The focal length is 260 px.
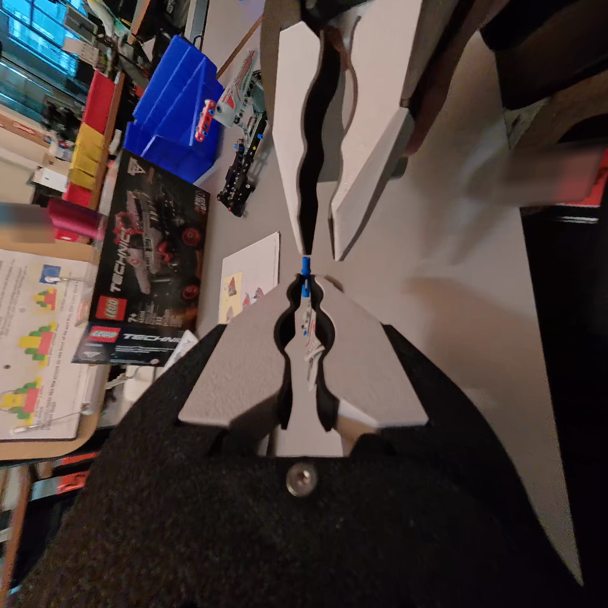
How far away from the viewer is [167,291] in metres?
0.398

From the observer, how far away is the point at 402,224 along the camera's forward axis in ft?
0.692

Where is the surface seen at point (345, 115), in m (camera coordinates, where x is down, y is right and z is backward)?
(-0.204, 0.045, -0.276)

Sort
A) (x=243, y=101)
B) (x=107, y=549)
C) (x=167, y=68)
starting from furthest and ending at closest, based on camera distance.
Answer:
1. (x=167, y=68)
2. (x=243, y=101)
3. (x=107, y=549)

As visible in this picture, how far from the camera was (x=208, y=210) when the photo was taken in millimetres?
471

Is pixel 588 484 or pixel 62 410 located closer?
pixel 588 484

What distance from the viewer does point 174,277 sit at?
1.340ft

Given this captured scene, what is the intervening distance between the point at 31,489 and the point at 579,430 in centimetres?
202.3

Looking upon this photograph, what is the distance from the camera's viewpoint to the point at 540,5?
0.135 metres

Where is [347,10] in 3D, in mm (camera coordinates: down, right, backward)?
(-131, 19, -114)

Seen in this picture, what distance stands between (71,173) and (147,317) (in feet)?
5.805

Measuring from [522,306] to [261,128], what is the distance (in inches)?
14.04

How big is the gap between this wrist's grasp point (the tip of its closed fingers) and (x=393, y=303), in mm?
90

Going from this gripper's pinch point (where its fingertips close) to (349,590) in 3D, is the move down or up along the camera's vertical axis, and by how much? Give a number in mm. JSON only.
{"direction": "down", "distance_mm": 57}

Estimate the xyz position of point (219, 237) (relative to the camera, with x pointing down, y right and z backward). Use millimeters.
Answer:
(-111, -140, -424)

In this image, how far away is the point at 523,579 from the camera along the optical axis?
0.039 metres

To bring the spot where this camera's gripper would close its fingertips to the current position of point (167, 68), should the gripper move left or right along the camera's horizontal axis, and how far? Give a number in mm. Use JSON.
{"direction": "left", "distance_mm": 273}

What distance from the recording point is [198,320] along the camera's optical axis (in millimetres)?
421

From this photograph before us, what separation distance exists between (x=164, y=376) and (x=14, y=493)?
2024 mm

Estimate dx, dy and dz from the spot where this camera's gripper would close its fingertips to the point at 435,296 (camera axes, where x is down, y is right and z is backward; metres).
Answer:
(0.009, 0.095, -0.032)

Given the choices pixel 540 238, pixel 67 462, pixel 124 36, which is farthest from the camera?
pixel 124 36

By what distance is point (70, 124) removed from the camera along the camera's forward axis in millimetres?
1836

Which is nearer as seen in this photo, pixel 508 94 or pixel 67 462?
pixel 508 94

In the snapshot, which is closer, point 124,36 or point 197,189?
point 197,189

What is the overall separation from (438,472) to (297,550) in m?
0.033

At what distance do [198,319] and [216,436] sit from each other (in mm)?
392

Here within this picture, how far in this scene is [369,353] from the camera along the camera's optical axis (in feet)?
0.277
